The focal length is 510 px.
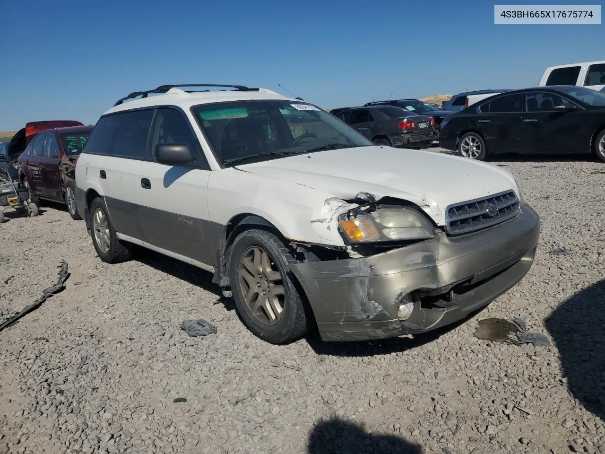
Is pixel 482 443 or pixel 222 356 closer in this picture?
pixel 482 443

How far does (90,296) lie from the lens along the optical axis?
4965mm

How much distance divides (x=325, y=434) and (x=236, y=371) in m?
0.88

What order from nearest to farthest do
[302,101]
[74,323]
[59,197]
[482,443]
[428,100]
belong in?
1. [482,443]
2. [74,323]
3. [302,101]
4. [59,197]
5. [428,100]

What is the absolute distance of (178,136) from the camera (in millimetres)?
4434

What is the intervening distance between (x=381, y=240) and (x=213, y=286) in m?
2.45

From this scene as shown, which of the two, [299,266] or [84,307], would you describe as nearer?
[299,266]

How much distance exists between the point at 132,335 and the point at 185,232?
917mm

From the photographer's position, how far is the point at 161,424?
9.22 ft

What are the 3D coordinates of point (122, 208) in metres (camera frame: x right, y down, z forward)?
(-1.85, -0.19, 5.19)

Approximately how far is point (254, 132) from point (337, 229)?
1.66m

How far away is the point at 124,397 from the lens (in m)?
3.11

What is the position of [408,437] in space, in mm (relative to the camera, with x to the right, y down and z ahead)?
(529, 1050, 2527)

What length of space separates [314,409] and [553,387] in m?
1.32

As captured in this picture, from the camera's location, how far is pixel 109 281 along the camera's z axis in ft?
17.7

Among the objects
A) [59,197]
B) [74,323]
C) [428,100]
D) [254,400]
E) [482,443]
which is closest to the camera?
[482,443]

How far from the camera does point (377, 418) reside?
2699 mm

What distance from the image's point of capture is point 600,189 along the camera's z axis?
7379mm

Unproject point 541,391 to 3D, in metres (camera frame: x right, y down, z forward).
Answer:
(1.30, 0.89, 2.76)

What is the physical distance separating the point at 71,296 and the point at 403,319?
358 cm

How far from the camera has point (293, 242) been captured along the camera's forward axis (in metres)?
3.17

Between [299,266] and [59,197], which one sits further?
[59,197]

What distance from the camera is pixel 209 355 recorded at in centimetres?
354
